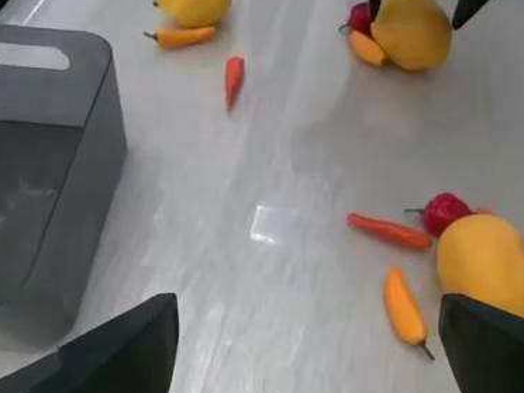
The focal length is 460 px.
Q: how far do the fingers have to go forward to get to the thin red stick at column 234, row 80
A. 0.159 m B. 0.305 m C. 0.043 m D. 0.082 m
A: B
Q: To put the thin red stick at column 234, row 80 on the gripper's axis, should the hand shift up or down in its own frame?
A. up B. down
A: A
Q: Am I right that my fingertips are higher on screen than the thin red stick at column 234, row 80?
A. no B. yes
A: A
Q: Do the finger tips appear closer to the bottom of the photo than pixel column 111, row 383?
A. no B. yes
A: A
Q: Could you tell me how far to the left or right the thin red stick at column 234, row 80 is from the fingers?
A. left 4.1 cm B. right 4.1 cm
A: A
